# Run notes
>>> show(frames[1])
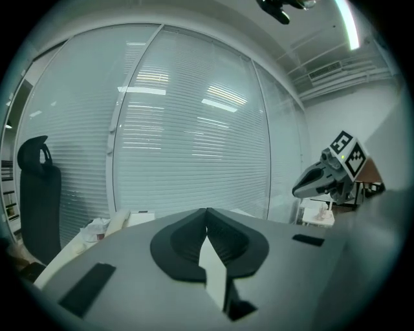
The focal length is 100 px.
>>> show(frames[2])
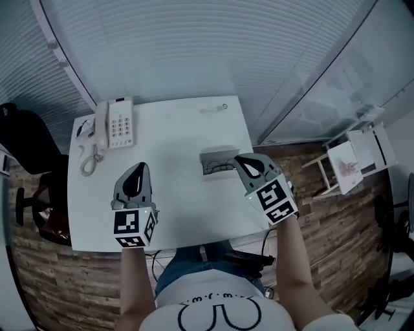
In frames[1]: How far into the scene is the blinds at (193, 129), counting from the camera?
about 19.9 inches
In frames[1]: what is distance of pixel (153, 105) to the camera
about 16.3 inches
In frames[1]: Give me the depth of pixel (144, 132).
about 15.7 inches
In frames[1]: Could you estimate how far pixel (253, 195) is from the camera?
about 27.4 inches
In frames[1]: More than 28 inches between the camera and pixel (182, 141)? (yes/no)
no
